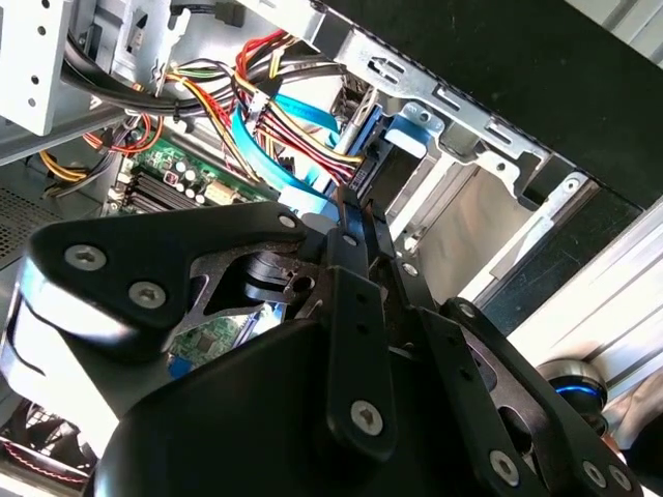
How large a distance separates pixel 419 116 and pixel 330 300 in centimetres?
9.4

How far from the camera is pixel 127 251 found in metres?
0.077

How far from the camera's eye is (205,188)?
334 millimetres

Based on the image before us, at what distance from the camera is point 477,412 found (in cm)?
7.7

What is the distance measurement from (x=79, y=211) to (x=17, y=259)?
0.074m

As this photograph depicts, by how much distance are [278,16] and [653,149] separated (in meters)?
0.131

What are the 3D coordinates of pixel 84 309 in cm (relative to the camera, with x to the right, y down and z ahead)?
(-3.9, 1.0, 6.5)

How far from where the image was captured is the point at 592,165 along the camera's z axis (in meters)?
0.138

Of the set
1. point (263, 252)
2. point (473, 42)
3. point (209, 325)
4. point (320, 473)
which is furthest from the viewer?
point (209, 325)

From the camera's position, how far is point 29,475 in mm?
310

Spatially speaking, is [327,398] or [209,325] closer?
[327,398]

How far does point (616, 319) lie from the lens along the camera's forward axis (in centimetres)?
36.4

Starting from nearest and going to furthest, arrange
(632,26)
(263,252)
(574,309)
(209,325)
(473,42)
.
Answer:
1. (263,252)
2. (473,42)
3. (632,26)
4. (574,309)
5. (209,325)

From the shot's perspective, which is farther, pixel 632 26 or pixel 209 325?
pixel 209 325

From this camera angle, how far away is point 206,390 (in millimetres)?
65

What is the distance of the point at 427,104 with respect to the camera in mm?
152

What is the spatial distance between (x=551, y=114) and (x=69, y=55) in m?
0.215

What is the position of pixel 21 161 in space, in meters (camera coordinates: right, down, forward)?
(-0.273, -0.075, 0.358)

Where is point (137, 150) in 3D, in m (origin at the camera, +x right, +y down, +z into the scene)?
(-0.145, -0.072, 0.306)

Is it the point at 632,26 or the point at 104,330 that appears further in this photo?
the point at 632,26

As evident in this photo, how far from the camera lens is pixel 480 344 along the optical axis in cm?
11.1

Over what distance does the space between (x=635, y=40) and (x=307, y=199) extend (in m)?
0.265

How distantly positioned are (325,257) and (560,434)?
68 mm
